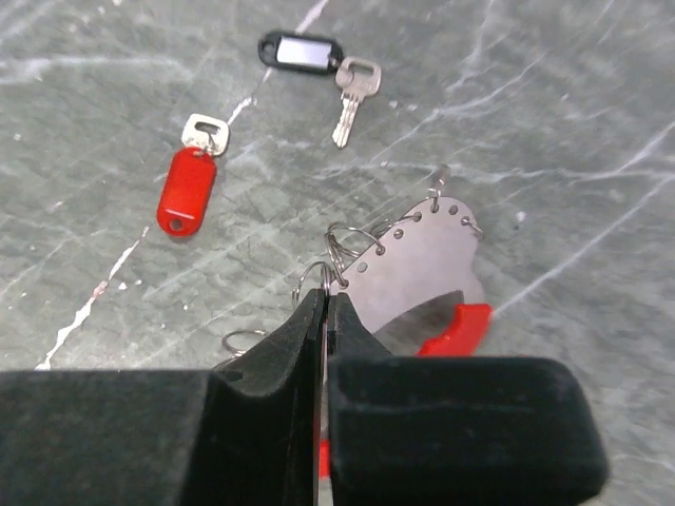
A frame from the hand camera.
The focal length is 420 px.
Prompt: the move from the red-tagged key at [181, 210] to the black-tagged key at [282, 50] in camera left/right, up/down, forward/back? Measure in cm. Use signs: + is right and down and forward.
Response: [4.9, -9.3, 1.9]

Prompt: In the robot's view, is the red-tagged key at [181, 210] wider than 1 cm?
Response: Yes

